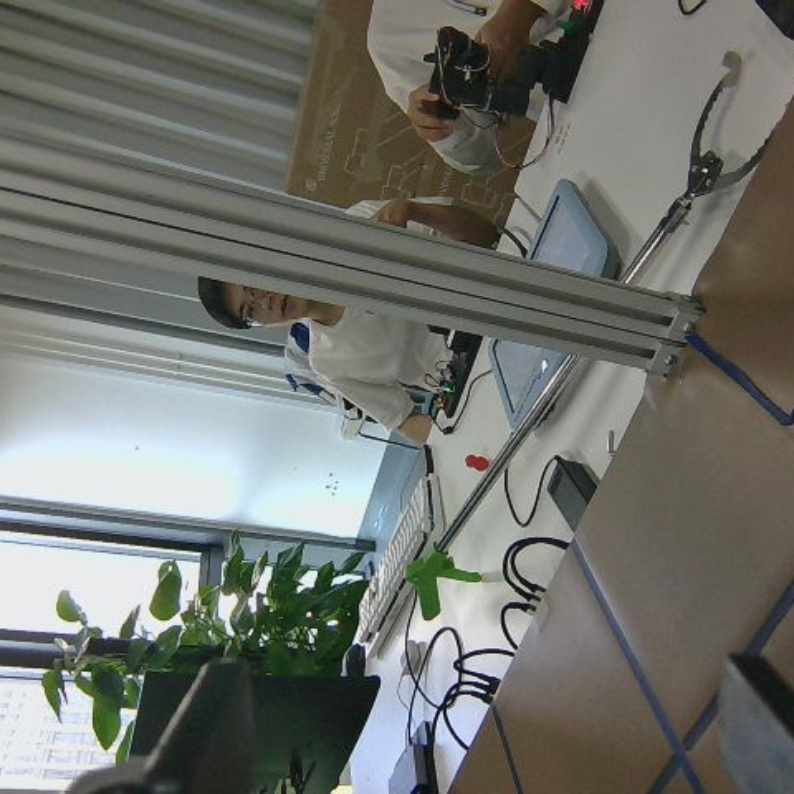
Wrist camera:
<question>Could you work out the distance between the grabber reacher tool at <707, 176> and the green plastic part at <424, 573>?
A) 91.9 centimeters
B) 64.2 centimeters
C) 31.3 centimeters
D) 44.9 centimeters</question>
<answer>B</answer>
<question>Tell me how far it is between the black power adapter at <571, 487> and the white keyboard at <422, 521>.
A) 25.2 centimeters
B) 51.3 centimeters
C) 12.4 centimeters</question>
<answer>B</answer>
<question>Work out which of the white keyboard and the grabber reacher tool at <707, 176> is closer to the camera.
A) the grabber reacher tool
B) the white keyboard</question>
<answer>A</answer>
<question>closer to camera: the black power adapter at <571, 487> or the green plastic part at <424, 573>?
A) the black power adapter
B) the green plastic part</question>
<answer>A</answer>
